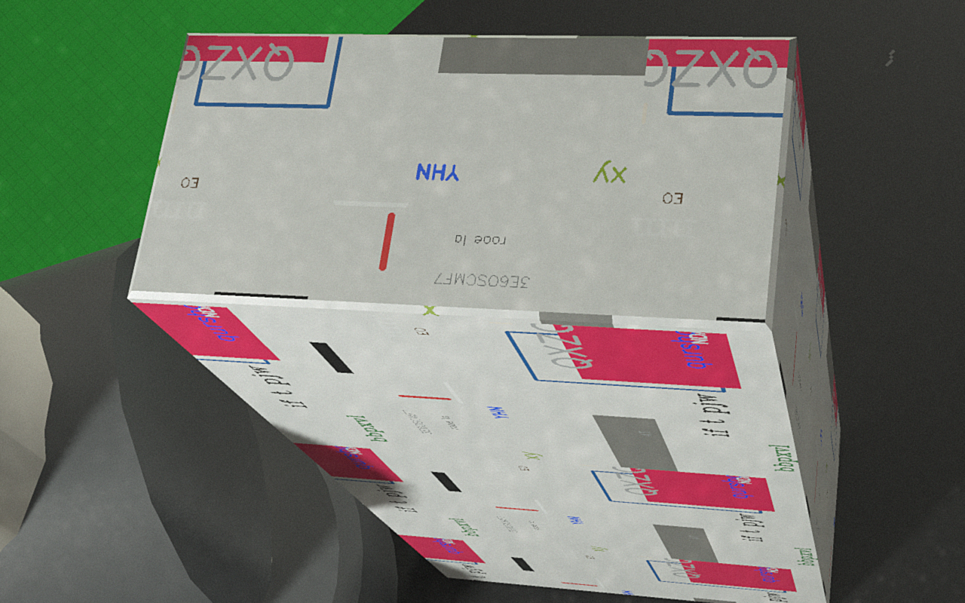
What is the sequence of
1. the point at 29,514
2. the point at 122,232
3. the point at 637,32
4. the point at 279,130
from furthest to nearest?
the point at 122,232
the point at 637,32
the point at 29,514
the point at 279,130

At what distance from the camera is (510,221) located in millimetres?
212

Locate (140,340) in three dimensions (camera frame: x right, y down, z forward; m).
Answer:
(-0.057, 0.006, 0.278)

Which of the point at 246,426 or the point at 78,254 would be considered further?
the point at 78,254

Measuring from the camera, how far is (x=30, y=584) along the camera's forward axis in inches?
10.50

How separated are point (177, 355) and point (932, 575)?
16.8 centimetres

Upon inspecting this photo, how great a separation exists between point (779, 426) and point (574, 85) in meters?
0.06

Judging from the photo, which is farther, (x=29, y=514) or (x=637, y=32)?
(x=637, y=32)

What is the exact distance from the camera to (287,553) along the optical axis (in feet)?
1.16

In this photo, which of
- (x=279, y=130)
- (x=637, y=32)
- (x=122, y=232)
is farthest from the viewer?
(x=122, y=232)

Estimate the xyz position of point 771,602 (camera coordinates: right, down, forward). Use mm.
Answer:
(61, 64, 354)

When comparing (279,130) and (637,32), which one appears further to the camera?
(637,32)

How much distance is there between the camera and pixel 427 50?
22.5cm

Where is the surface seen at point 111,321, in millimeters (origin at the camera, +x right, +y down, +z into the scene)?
(-59, 3, 267)

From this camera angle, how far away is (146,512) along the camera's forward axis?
0.26 meters

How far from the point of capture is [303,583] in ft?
1.15

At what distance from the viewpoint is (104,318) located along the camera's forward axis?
0.876 ft

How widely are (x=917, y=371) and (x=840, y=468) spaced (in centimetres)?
2.8

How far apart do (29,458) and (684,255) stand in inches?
4.42

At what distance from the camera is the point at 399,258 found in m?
0.21

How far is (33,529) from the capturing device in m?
0.26

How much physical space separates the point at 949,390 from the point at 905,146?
0.06 metres

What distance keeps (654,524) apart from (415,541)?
6.3 cm
